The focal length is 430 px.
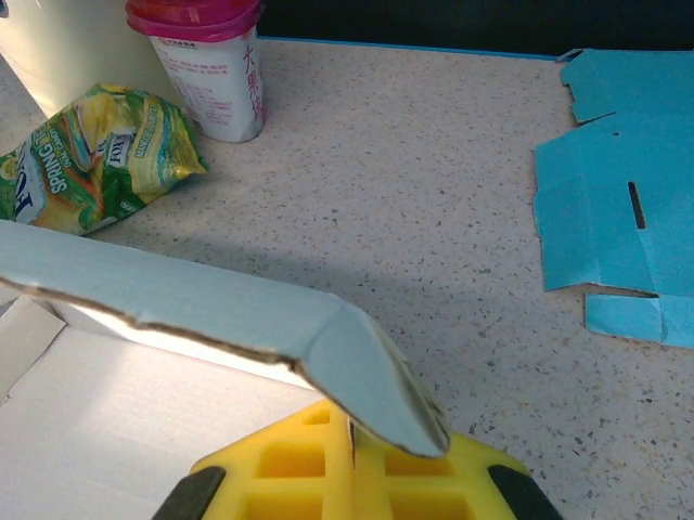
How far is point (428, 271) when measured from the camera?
0.260 metres

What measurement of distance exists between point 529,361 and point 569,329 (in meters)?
0.032

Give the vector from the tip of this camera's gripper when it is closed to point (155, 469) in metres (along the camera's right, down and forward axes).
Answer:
(-0.090, 0.060, 0.100)

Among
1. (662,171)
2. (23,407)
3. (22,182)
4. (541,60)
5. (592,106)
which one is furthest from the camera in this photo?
(541,60)

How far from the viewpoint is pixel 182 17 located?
0.271 metres

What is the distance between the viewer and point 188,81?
1.026ft

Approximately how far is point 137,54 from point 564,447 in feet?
1.276

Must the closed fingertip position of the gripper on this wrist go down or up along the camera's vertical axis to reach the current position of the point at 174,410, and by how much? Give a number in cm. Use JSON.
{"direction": "down", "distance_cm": 3.8}

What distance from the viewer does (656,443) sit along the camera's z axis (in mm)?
191

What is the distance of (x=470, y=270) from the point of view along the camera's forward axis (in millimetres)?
259

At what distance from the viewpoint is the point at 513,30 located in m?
0.441

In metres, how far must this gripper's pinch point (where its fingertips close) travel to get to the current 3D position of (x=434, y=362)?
0.137

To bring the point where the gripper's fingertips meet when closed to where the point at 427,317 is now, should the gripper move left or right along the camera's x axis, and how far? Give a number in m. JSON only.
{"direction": "right", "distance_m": 0.043}

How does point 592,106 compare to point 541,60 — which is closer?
point 592,106

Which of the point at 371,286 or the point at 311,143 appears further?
the point at 311,143

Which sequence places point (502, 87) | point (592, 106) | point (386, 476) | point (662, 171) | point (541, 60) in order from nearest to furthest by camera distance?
point (386, 476) → point (662, 171) → point (592, 106) → point (502, 87) → point (541, 60)

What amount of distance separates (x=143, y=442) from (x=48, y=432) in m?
0.050

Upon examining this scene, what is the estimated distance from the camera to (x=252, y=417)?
0.206 meters

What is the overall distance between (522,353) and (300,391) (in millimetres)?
117

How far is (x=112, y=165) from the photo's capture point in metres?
0.272

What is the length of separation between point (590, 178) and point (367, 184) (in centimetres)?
14.9

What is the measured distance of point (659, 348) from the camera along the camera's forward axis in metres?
0.220

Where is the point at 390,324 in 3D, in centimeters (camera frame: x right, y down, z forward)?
(2.4, 3.4, 23.8)

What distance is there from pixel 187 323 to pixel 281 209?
245 millimetres

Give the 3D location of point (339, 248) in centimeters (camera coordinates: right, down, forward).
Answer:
(-0.6, -1.0, 27.5)

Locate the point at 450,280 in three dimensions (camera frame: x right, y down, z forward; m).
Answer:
(0.061, 0.009, 0.255)
